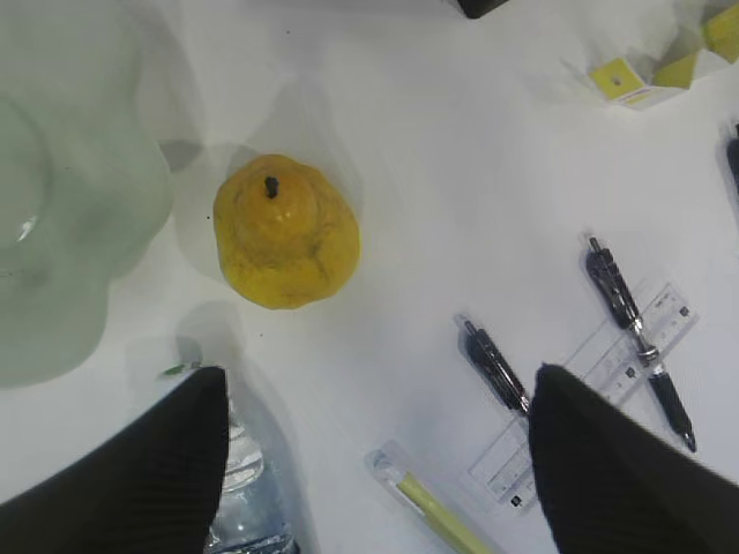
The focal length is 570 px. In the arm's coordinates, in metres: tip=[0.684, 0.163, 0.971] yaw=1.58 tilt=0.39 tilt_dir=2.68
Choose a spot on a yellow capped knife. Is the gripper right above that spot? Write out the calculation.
Yellow capped knife: at (445, 521)
Where the gripper would land: (310, 309)
Error right in the image: about 0.075 m
Error up in the image: about -0.117 m
Image right, in the arm's axes = (cos(yaw), sin(yaw)) = (cos(1.58), sin(1.58)) = (-0.009, 1.000)
Image up, in the arm's axes = (-sin(yaw), cos(yaw)) = (-1.000, -0.009)
Move = error right * image right + error up * image up = 0.075 * (-0.009, 1.000) + (-0.117) * (-1.000, -0.009) = (0.116, 0.076) m
Goal = tip + move = (0.684, 0.163) + (0.116, 0.076) = (0.800, 0.239) m
Distance to move = sqrt(0.116^2 + 0.076^2) = 0.139 m
Lined up (within 0.02 m)? 0.139 >= 0.02, so no
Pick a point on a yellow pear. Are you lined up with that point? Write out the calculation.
Yellow pear: at (286, 231)
Where the gripper would land: (310, 309)
Error right in the image: about -0.016 m
Error up in the image: about 0.040 m
Image right, in the arm's axes = (cos(yaw), sin(yaw)) = (cos(1.58), sin(1.58)) = (-0.009, 1.000)
Image up, in the arm's axes = (-sin(yaw), cos(yaw)) = (-1.000, -0.009)
Move = error right * image right + error up * image up = -0.016 * (-0.009, 1.000) + 0.040 * (-1.000, -0.009) = (-0.040, -0.016) m
Goal = tip + move = (0.684, 0.163) + (-0.040, -0.016) = (0.644, 0.147) m
Distance to move = sqrt((-0.040)^2 + (-0.016)^2) = 0.043 m
Lined up (within 0.02 m)? 0.043 >= 0.02, so no
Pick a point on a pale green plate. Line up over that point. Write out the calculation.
Pale green plate: at (52, 266)
Where the gripper would land: (310, 309)
Error right in the image: about -0.127 m
Error up in the image: about 0.024 m
Image right, in the arm's axes = (cos(yaw), sin(yaw)) = (cos(1.58), sin(1.58)) = (-0.009, 1.000)
Image up, in the arm's axes = (-sin(yaw), cos(yaw)) = (-1.000, -0.009)
Move = error right * image right + error up * image up = -0.127 * (-0.009, 1.000) + 0.024 * (-1.000, -0.009) = (-0.023, -0.127) m
Goal = tip + move = (0.684, 0.163) + (-0.023, -0.127) = (0.661, 0.036) m
Distance to move = sqrt((-0.023)^2 + (-0.127)^2) = 0.129 m
Lined up before the move (within 0.02 m)? 0.129 >= 0.02, so no
